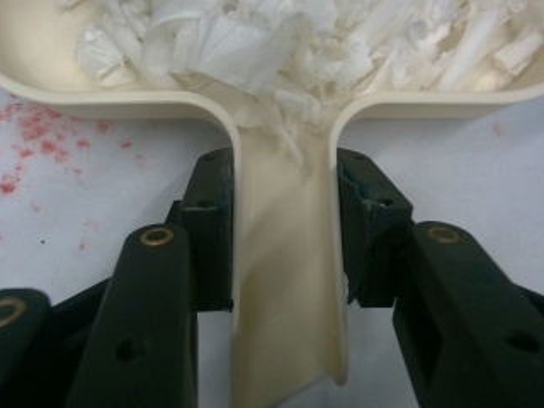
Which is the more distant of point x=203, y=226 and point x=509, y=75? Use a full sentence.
Looking at point x=203, y=226 and point x=509, y=75, the one further back is point x=509, y=75.

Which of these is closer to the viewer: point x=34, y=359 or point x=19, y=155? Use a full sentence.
In this photo, of point x=34, y=359 and point x=19, y=155, the one closer to the camera is point x=34, y=359.

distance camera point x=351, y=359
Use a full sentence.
The camera is separated from point x=351, y=359 by 10.1 centimeters.

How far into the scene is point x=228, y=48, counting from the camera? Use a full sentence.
The depth of point x=228, y=48 is 9.6 centimeters.

